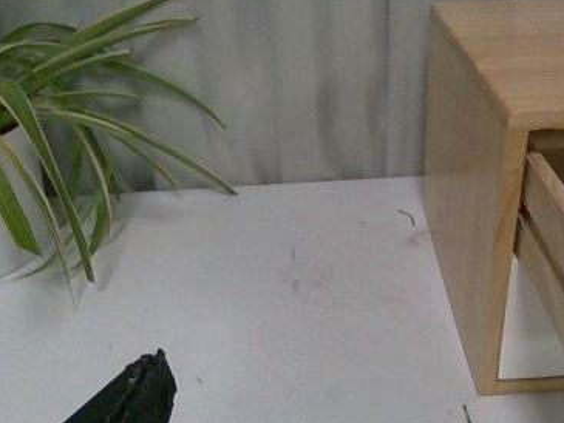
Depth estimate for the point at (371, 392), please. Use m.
About 0.42 m from the camera.
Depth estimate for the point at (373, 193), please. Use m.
About 0.65 m from the camera.
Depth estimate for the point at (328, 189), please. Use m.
About 0.67 m from the camera.
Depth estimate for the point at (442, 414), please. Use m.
About 0.40 m from the camera.
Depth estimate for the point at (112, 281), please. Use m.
About 0.55 m from the camera.
